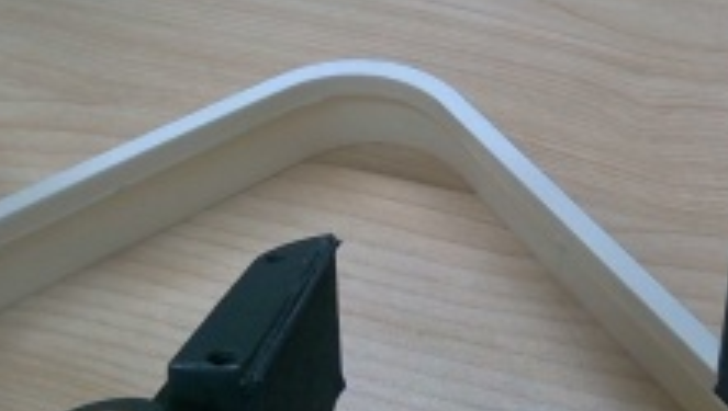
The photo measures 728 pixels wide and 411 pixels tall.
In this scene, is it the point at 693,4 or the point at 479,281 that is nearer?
the point at 479,281

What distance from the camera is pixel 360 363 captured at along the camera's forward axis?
0.18 meters

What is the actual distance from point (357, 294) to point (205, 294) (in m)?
0.04

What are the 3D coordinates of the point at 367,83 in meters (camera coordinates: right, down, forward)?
(0.002, -0.034, 0.203)

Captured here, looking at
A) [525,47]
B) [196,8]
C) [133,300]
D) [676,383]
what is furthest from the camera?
[196,8]

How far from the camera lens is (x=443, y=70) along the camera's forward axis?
0.813 feet

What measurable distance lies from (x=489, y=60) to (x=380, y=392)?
127 mm

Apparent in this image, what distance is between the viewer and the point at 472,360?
175 mm

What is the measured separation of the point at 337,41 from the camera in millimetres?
266

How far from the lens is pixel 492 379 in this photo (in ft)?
0.56

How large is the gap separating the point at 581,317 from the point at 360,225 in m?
0.07

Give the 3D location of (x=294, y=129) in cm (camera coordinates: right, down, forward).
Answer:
(-1.9, -2.2, 21.5)

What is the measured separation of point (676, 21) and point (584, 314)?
128mm

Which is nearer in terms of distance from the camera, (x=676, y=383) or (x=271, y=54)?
(x=676, y=383)

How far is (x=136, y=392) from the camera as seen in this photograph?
186 mm

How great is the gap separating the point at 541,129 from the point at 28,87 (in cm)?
18.2

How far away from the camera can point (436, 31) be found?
0.26m

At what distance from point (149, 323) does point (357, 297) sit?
2.18 inches

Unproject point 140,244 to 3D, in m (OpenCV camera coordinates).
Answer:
(-0.063, 0.012, 0.217)

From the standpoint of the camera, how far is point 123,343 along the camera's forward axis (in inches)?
7.75

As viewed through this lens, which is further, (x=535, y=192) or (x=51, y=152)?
(x=51, y=152)

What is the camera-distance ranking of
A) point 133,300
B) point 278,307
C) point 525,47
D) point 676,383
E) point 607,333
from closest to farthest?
1. point 278,307
2. point 676,383
3. point 607,333
4. point 133,300
5. point 525,47

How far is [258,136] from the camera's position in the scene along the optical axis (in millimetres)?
210
